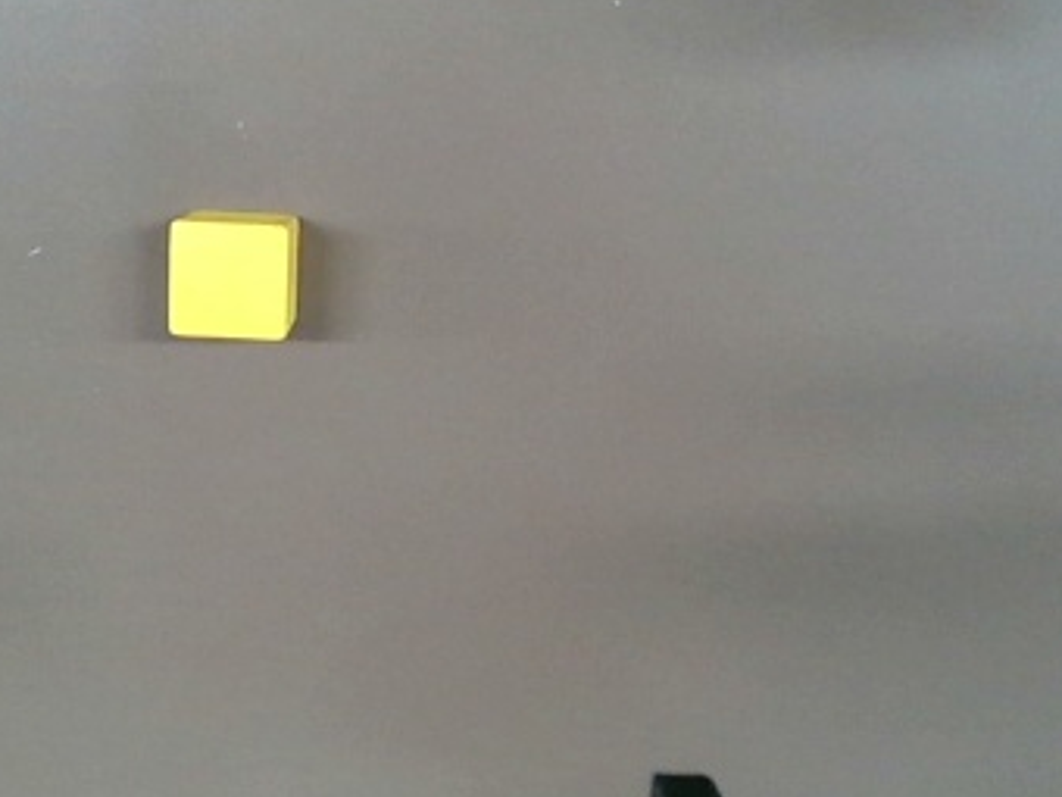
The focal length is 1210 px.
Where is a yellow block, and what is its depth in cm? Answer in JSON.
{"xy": [235, 264], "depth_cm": 51.1}
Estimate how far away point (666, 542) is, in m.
0.58
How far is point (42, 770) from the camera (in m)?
0.62
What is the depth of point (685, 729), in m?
0.60
